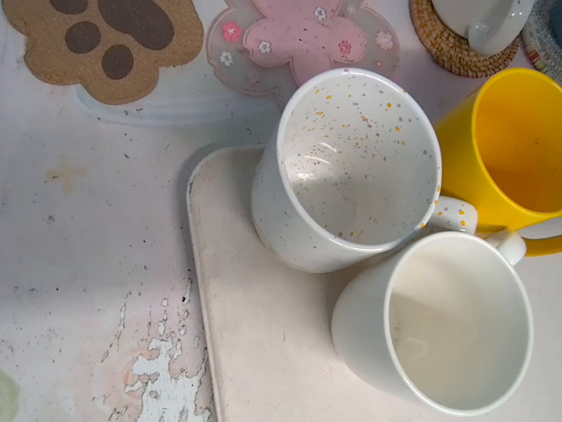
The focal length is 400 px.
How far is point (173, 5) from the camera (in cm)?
28.5
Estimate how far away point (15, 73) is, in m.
0.255
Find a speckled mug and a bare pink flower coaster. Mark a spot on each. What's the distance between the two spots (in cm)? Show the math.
Speckled mug: pixel (351, 170), depth ≈ 27.8 cm
Bare pink flower coaster: pixel (296, 27), depth ≈ 30.6 cm
Gap in the image plane ≈ 11.6 cm
Depth gap = 30.6 - 27.8 = 2.8 cm
Total distance = √(gap in the image plane² + depth gap²) = √(11.6² + 2.8²) = 11.9 cm
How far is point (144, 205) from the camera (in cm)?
26.2
